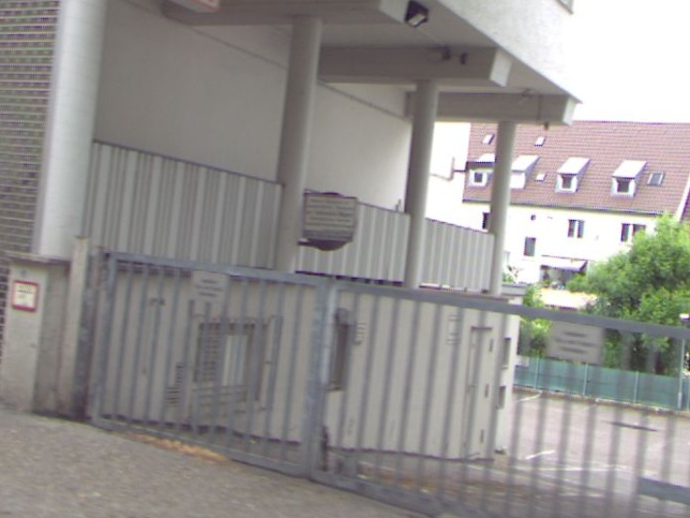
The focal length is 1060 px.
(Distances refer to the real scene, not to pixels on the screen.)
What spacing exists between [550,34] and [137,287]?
27.9 ft

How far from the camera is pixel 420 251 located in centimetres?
1402

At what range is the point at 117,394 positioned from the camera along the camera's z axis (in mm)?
8264

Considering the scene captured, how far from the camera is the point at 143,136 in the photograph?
37.9 ft

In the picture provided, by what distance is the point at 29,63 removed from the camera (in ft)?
32.2

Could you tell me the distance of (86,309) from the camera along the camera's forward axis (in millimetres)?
7754

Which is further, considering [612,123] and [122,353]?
[612,123]

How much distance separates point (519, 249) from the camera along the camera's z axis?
6925 centimetres

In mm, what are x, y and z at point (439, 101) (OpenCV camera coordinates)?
(1516, -2470, 17356)

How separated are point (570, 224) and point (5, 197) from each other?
63.3m

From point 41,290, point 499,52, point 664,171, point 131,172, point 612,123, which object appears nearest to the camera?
point 41,290

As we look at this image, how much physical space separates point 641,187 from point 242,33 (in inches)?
2243

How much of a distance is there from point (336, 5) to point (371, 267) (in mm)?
3512

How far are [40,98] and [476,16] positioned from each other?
5245 mm

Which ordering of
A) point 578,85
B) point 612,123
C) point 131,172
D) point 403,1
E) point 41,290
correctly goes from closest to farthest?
point 41,290, point 131,172, point 403,1, point 578,85, point 612,123

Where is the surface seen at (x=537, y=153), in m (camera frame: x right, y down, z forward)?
(12.82, -6.79, 72.14)

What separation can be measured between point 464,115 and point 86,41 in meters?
10.1

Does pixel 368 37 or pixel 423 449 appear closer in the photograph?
pixel 368 37

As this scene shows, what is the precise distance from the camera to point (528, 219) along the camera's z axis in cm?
6907

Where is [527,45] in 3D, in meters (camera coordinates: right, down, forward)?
(2.40, -2.73, 14.19)

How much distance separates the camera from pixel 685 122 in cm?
6968

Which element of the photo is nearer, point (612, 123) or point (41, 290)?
point (41, 290)

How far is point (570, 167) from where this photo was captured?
227ft
